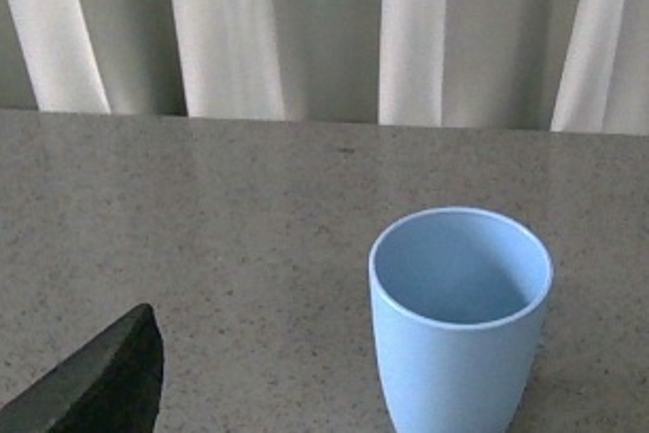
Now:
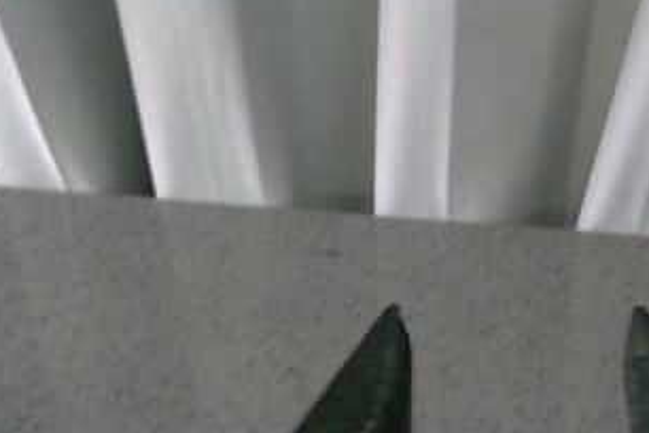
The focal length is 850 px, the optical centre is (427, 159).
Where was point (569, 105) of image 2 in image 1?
[541, 22]
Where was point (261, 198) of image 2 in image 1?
[282, 109]
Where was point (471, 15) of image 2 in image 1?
out of view
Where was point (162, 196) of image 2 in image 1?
[195, 112]
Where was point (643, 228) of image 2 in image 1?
[606, 121]
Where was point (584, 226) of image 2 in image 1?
[557, 121]
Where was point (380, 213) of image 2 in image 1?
[384, 120]
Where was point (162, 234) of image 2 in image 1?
[196, 144]
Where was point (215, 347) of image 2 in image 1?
[257, 215]
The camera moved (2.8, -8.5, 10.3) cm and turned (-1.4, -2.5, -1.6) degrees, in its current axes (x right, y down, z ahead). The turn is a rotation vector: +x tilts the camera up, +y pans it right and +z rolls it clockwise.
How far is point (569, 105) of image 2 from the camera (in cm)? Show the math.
Same point in image 1: (541, 22)
Lens distortion: small
Corrected for the turn = (541, 22) rotated by (1.4, 2.5, 1.6) degrees = (584, 3)
Disparity in y = 3 - 105 = -102 px
Pixels from centre = 3 - 159 = -156 px
Depth = (focal length * move down - pixels from centre * move ahead) / disparity = (850 * (-8.5) - (-156) * 10.3) / (-102) = (-7225 - (-1606.8)) / (-102) = -5618.2 / (-102) = 55.1 cm
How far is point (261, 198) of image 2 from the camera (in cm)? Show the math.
Same point in image 1: (282, 109)
Lens distortion: small
Corrected for the turn = (282, 109) rotated by (1.4, 2.5, 1.6) degrees = (321, 85)
Disparity in y = 85 - 198 = -113 px
Pixels from centre = 85 - 159 = -74 px
Depth = (focal length * move down - pixels from centre * move ahead) / disparity = (850 * (-8.5) - (-74) * 10.3) / (-113) = (-7225 - (-762.2)) / (-113) = -6462.8 / (-113) = 57.2 cm
